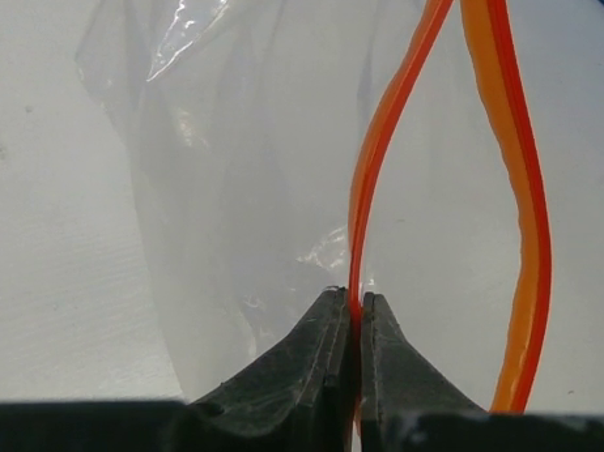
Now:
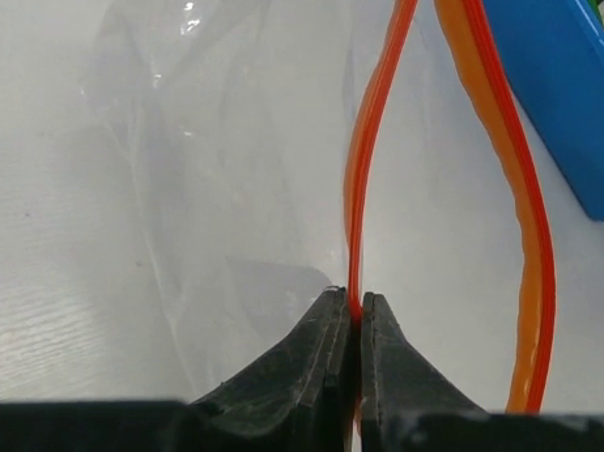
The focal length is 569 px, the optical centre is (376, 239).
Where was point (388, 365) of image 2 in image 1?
on the gripper
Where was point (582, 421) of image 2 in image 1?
on the gripper
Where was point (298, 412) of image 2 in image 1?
on the gripper
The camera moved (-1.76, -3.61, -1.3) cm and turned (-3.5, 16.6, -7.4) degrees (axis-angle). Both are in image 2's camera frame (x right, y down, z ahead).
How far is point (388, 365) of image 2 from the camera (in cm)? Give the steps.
In image 1: it moves with the camera, so can't triangulate
Depth ≈ 9.3 cm
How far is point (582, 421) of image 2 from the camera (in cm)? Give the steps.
In image 1: it moves with the camera, so can't triangulate
Depth ≈ 3.4 cm
